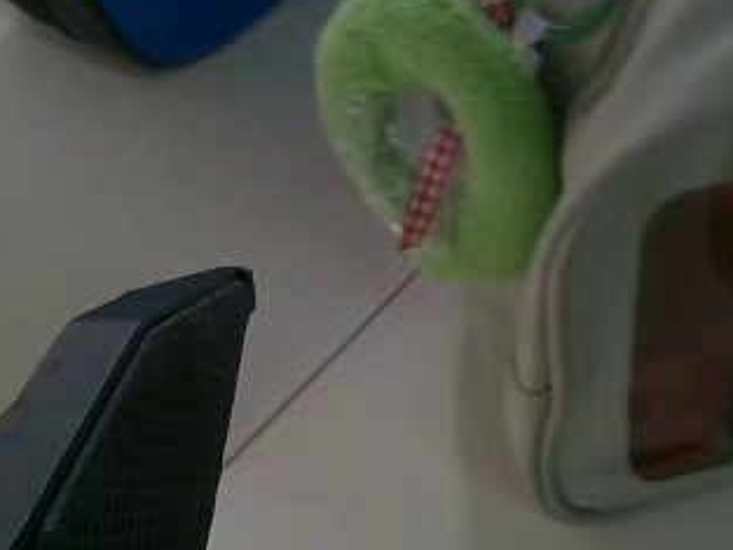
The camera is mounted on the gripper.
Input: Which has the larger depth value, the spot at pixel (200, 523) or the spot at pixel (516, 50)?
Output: The spot at pixel (516, 50).
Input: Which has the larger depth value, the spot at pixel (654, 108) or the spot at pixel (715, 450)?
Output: The spot at pixel (715, 450).
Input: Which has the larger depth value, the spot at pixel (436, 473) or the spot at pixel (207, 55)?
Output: The spot at pixel (207, 55).
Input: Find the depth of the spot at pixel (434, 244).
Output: 22.7 cm.
